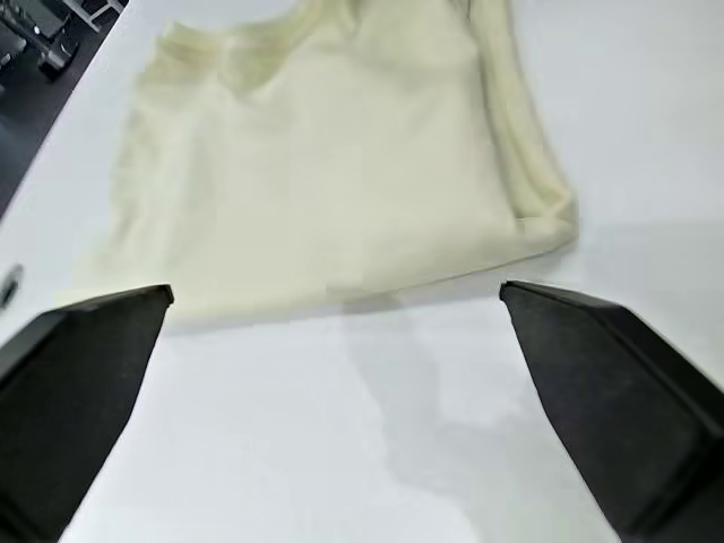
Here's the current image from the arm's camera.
How far is the surface at column 575, row 261 from me, looking through this camera?
Answer: 13.5 cm
From the camera's point of view, which is nearer: the surface at column 359, row 479 or the surface at column 88, row 401?
Answer: the surface at column 88, row 401
Between the surface at column 575, row 261 and the surface at column 157, row 503, how far is it?
Answer: 25.1 cm
does the surface at column 597, row 352 exceed 3 cm in distance from the camera
Write 1 for yes and 0 for no.
Answer: 1
Compute the depth of the surface at column 45, row 321 in camera coordinates.
Answer: 6.3 cm
For this image, determine the depth of the surface at column 157, row 503.
Answer: 19.8 cm
The surface at column 180, row 492 is how far from the camera?
Answer: 19.2 cm
